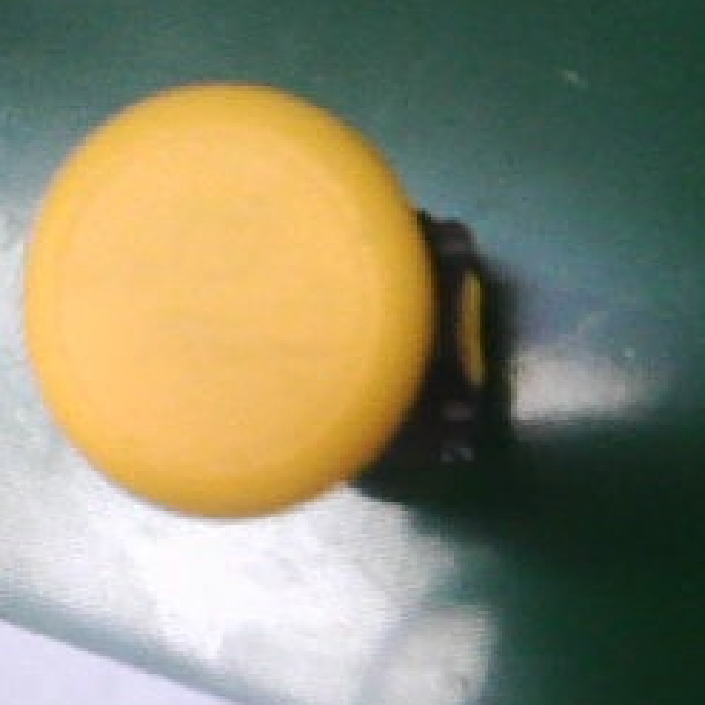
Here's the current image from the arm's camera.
**Question:** Does the yellow button at (x=229, y=261) measure wider than 20 millimetres across? Answer yes or no.
**Answer:** yes

**Question:** Tell me the distance from the camera to the yellow button at (x=229, y=261). In millimetres, please.
**Answer:** 106

